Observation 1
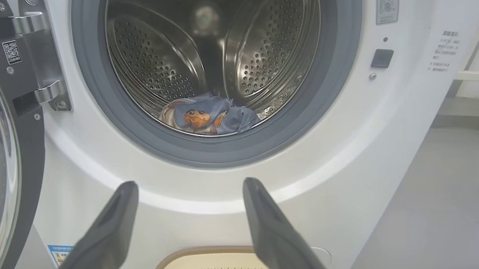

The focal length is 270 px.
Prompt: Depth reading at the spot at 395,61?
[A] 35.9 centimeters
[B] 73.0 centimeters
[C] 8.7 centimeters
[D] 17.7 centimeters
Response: A

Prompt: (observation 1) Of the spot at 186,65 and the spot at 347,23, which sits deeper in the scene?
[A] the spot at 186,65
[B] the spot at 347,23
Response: A

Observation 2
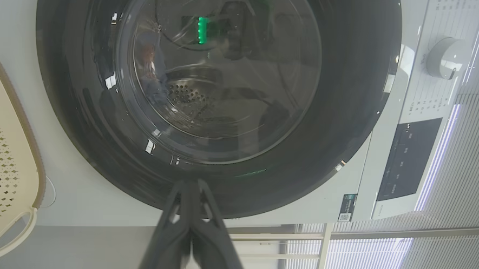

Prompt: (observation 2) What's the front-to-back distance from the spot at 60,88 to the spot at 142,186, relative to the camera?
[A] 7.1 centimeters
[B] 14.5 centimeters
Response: A

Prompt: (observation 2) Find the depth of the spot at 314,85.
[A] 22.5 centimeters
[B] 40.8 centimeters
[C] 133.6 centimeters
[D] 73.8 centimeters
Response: B

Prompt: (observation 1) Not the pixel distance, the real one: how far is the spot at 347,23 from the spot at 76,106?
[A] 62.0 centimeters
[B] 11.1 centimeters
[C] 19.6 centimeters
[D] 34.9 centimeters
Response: D

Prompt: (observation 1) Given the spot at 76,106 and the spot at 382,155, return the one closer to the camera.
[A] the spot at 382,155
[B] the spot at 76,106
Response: B

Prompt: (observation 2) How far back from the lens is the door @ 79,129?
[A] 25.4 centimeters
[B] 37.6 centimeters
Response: B

